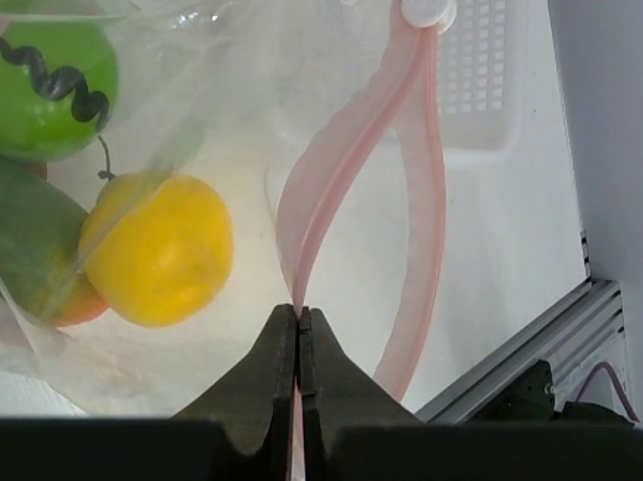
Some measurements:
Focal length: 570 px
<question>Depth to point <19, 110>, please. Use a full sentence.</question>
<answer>Seen from the camera, point <19, 110> lies at a depth of 25 cm.</answer>
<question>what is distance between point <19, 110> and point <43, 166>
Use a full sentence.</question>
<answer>Taking depth into account, point <19, 110> and point <43, 166> are 3 cm apart.</answer>
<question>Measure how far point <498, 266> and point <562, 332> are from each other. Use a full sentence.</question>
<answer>Between point <498, 266> and point <562, 332>, the distance is 17 cm.</answer>
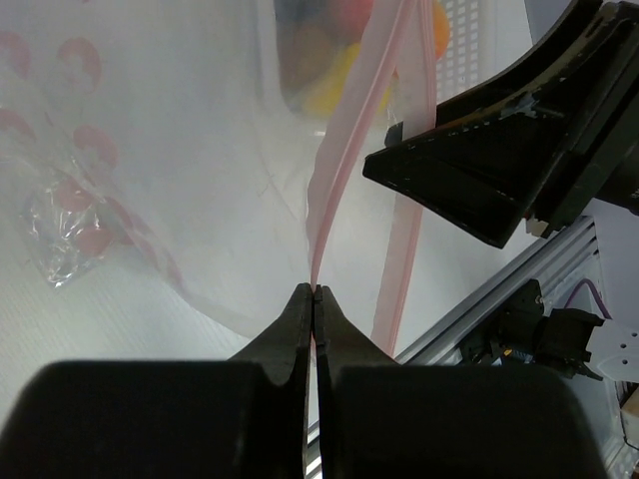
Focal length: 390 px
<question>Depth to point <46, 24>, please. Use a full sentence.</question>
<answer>Seen from the camera, point <46, 24> lies at a depth of 30 cm.</answer>
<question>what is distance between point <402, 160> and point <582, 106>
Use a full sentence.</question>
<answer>Taking depth into account, point <402, 160> and point <582, 106> are 8 cm apart.</answer>
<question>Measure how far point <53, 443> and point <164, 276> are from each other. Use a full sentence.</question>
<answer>Between point <53, 443> and point <164, 276>, the distance is 35 cm.</answer>
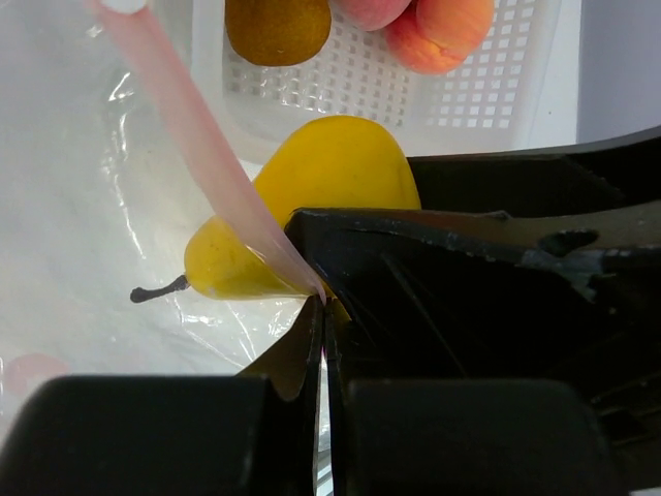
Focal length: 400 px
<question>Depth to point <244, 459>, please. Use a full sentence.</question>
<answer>Seen from the camera, point <244, 459> lies at a depth of 3 cm.</answer>
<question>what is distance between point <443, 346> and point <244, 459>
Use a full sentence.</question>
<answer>Taking depth into account, point <443, 346> and point <244, 459> are 8 cm apart.</answer>
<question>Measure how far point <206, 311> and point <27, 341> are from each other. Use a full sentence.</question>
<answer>Between point <206, 311> and point <27, 341>, the distance is 11 cm.</answer>
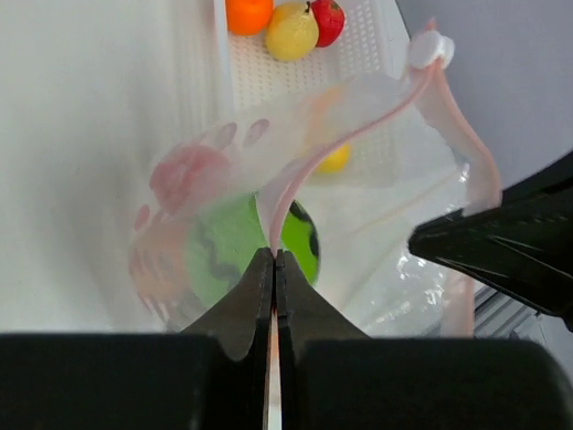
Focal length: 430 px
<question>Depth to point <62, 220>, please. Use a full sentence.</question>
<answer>Seen from the camera, point <62, 220> lies at a depth of 46 cm.</answer>
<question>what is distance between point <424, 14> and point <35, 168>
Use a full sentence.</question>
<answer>Taking depth into account, point <424, 14> and point <35, 168> are 75 cm apart.</answer>
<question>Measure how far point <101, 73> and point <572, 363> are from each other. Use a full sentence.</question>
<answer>Between point <101, 73> and point <572, 363>, the distance is 97 cm.</answer>
